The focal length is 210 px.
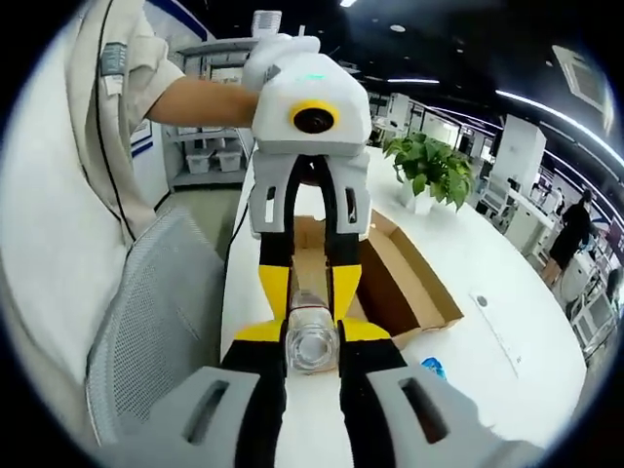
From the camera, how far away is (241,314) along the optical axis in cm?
32.0

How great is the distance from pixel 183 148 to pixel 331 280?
3.05 metres

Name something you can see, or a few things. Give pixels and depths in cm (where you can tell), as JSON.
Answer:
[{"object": "bottle", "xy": [312, 351], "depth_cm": 9.2}, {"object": "potted plant", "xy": [429, 166], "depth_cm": 58.4}, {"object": "open cardboard shoe box", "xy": [409, 284]}]

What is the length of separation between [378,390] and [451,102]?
691.1cm

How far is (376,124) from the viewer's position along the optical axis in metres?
5.08

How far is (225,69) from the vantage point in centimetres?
261.1

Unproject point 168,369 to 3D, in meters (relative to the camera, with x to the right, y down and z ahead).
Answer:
(-0.206, 0.198, 0.186)

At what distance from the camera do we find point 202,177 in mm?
2319

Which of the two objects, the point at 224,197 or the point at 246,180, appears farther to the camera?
the point at 224,197

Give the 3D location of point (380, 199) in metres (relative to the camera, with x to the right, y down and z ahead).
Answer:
(0.271, -0.125, 0.781)

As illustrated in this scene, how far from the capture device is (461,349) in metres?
0.28

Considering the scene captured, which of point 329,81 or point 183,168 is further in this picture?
point 183,168

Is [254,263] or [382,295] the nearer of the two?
[382,295]

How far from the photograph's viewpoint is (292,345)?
0.303ft

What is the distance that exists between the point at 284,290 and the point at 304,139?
0.10 m

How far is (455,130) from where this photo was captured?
449.1 centimetres

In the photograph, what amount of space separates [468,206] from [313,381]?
118.4 centimetres

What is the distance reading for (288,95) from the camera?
0.09m
